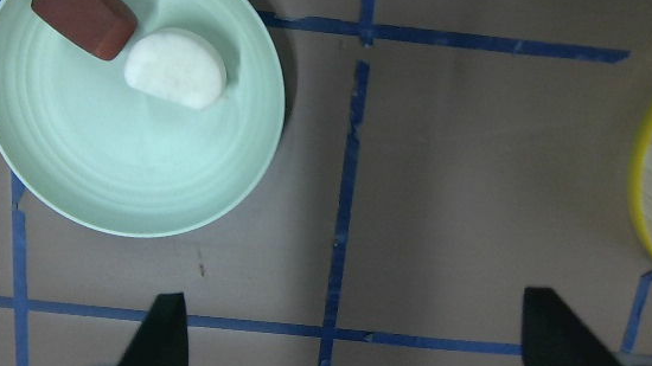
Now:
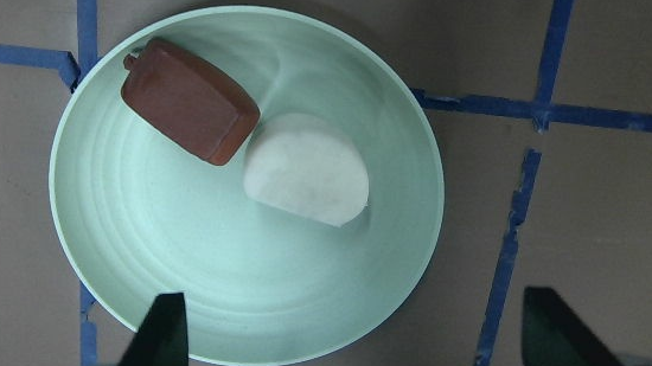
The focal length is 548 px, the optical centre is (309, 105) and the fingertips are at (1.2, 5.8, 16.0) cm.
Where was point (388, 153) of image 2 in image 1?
[245, 61]
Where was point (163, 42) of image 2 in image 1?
out of view
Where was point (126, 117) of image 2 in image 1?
[41, 32]
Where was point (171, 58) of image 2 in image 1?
out of view
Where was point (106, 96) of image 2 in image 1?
[26, 12]
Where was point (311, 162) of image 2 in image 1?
[173, 56]
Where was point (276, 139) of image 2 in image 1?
[147, 38]
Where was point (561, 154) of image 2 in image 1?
[384, 65]
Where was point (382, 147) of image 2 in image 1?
[241, 56]
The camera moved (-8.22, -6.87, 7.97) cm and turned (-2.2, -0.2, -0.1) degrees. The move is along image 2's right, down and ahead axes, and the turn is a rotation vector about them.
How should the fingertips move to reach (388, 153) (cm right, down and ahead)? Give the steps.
Same point in image 1: (245, 61)
Lens distortion: small
With the camera's turn undone = (245, 61) rotated by (2.2, 0.2, 0.1) degrees = (247, 40)
Parallax in x = 247 − 388 = -141 px
Pixels from centre = 247 − 309 = -62 px
Depth = (focal length × move right − pixels from centre × move ahead) ÷ parallax = (548 × (-8.22) − (-62) × 7.97) ÷ (-141) = (-4504.56 − (-494.14)) ÷ (-141) = -4010.42 ÷ (-141) = 28.4 cm
Right of the camera = (x − centre x) × depth ÷ focal length = (388 − 309) × 28.4 ÷ 548 = 4.1 cm
Down from the camera = (y − centre y) × depth ÷ focal length = (153 − 105) × 28.4 ÷ 548 = 2.5 cm
From the fingertips = (right, down, depth) − fingertips = (4.1, 2.5, 28.4) − (1.2, 5.8, 16.0) = (2.9, -3.3, 12.4) cm
Between the fingers? no
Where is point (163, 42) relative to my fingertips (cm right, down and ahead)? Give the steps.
Same point in image 1: out of view, so can't triangulate
Depth by eye ≈ 25.4 cm
Right of the camera = (x − centre x) × depth ÷ focal length = (163 − 309) × 25.4 ÷ 548 = -6.8 cm
Down from the camera = (y − centre y) × depth ÷ focal length = (42 − 105) × 25.4 ÷ 548 = -2.9 cm
From the fingertips = (right, down, depth) − fingertips = (-6.8, -2.9, 25.4) − (1.2, 5.8, 16.0) = (-8.0, -8.7, 9.4) cm
Between the fingers? no
